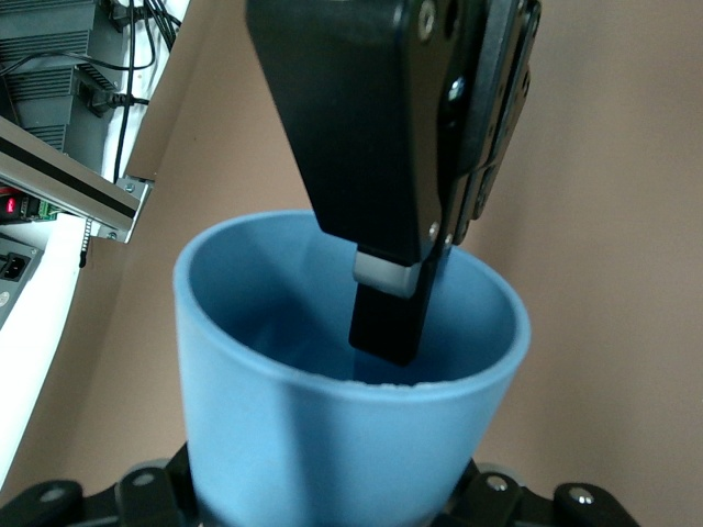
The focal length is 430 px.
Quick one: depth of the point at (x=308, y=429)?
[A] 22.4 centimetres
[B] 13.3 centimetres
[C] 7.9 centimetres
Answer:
C
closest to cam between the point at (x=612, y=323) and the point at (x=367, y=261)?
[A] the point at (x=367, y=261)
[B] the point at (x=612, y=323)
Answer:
A
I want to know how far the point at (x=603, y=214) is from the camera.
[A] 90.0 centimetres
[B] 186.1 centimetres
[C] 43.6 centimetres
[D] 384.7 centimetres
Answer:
C
